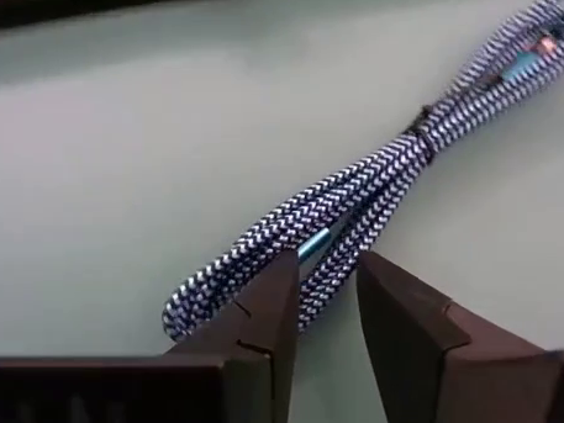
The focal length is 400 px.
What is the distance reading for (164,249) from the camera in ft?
0.408

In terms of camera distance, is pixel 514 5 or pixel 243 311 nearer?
pixel 243 311

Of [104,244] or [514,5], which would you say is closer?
[104,244]

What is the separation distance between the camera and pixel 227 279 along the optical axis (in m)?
0.111

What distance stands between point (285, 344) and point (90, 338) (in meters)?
0.073

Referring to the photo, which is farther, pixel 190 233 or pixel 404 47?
pixel 404 47

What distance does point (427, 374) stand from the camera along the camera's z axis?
0.215ft

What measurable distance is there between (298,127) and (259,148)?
1.5 cm

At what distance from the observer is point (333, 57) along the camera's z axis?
0.145 meters

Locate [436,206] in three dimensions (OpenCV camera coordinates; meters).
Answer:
(0.053, -0.002, 0.134)

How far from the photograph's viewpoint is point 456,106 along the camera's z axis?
0.431ft

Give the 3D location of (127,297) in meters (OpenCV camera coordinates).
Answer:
(-0.045, 0.025, 0.120)

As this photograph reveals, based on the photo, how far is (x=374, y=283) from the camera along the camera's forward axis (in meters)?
0.089

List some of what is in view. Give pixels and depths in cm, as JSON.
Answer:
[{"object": "teal plug", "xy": [314, 244], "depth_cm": 11.6}]

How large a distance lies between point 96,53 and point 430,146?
0.385 feet

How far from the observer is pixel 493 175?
0.455 ft

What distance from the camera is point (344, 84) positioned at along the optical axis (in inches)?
5.61

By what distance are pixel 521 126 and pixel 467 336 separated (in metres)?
0.114
